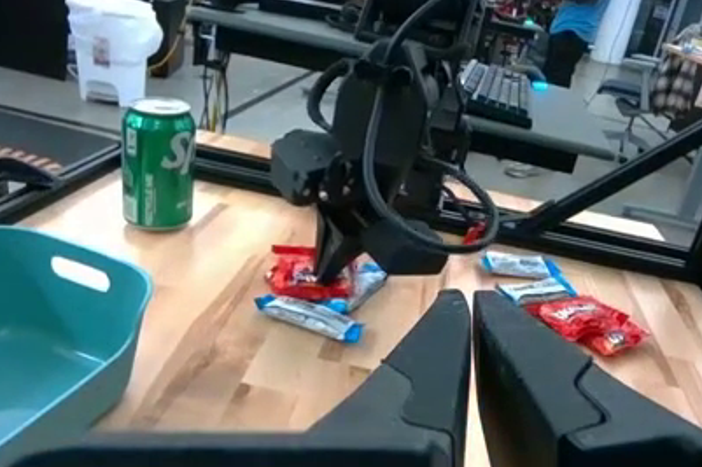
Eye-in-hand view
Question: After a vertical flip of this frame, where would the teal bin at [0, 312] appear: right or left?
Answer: left

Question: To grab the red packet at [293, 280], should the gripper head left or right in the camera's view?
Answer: left

